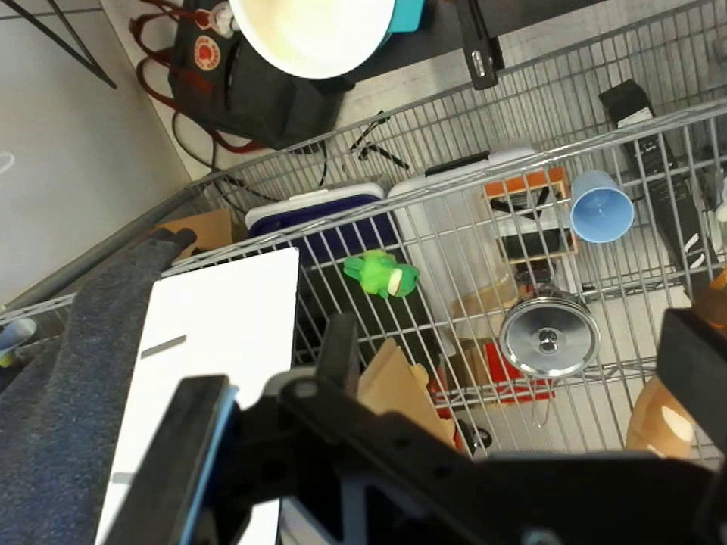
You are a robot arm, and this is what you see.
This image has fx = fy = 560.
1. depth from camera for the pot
I'd estimate 56.7cm.
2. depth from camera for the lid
I'd estimate 58.5cm.
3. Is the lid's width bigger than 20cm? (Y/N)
N
